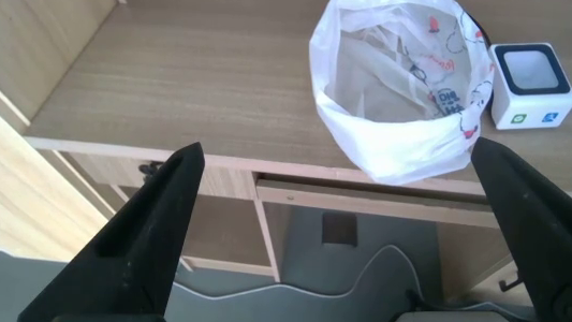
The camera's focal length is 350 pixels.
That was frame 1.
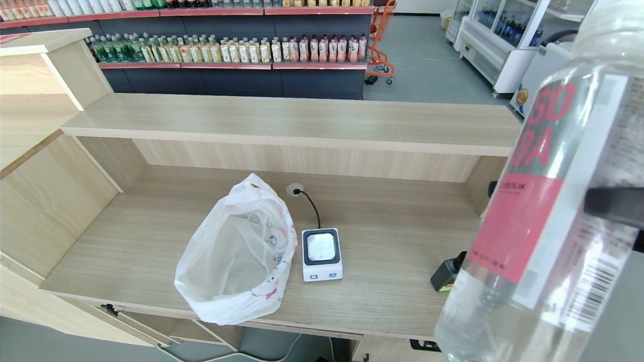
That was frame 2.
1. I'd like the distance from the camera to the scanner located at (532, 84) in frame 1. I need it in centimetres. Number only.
45.7
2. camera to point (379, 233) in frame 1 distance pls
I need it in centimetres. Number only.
113.9
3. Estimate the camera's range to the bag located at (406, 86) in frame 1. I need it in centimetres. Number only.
52.8
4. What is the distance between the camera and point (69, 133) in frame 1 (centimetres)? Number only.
50.3
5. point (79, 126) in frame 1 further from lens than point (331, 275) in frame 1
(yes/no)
No
